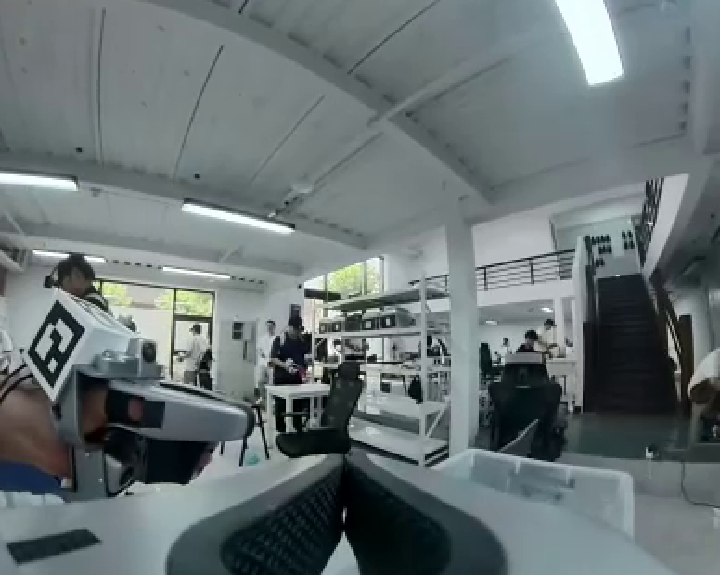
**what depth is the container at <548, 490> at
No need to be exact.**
0.5 meters

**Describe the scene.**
This is a large, bright workshop with a white ceiling, strip lights and several people standing or sitting around. There are metal shelves, tables and office chairs, with a dark staircase on the right. In the foreground, a hand-held device with a black and white marker is on the left, and dark gripper jaws are at the bottom.

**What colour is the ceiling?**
The ceiling is white.

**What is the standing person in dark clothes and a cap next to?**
A white table

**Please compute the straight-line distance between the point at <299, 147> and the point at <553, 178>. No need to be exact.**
2.3 meters

